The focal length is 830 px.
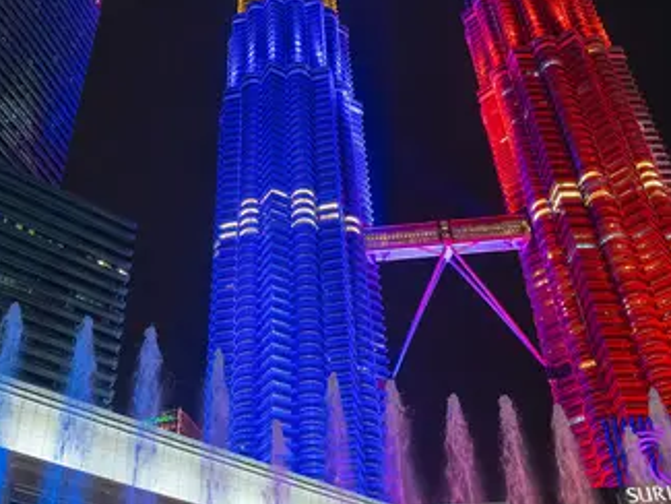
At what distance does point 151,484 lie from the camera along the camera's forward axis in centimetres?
6275

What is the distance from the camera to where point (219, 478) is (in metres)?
67.6

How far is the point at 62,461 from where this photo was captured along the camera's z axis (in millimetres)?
59226

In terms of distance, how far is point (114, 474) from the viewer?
201ft

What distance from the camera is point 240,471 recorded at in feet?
228

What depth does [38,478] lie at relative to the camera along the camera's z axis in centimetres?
5689

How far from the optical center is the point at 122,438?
2480 inches

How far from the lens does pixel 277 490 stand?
70923 millimetres

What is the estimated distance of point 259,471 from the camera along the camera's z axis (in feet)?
231
